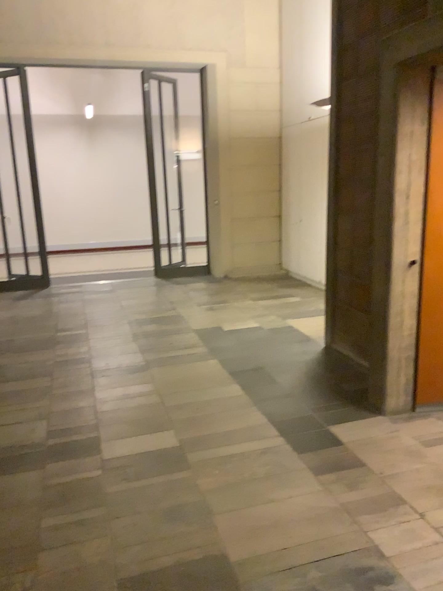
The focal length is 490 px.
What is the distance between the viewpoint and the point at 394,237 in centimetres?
292

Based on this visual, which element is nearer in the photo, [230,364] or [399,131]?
[399,131]

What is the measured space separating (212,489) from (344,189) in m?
2.54

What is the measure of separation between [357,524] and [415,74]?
239 cm

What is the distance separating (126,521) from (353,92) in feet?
10.7

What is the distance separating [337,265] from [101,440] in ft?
7.70

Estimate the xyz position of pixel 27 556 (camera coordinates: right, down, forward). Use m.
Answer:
(-0.80, 1.11, 2.03)

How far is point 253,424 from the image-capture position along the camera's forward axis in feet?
10.1

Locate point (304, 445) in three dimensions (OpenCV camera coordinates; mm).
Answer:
(482, 897, 2809)

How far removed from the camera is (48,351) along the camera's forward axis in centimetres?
445

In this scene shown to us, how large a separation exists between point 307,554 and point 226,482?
1.93ft

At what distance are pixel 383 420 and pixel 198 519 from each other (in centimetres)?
143

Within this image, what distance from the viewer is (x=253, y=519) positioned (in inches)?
86.9

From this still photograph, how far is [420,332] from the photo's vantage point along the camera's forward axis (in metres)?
3.14

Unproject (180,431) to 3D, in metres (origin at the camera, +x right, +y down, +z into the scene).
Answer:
(-0.25, 0.88, 3.01)

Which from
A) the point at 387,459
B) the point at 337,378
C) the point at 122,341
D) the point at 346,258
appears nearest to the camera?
the point at 387,459

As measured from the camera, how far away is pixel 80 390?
11.9 ft

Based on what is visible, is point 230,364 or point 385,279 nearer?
point 385,279

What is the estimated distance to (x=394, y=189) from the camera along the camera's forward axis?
2865 mm

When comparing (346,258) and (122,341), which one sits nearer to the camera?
(346,258)

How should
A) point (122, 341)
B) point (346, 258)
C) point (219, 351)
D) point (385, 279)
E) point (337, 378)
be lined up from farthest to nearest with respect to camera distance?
1. point (122, 341)
2. point (219, 351)
3. point (346, 258)
4. point (337, 378)
5. point (385, 279)

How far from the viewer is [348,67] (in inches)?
146

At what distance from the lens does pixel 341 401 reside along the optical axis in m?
3.36
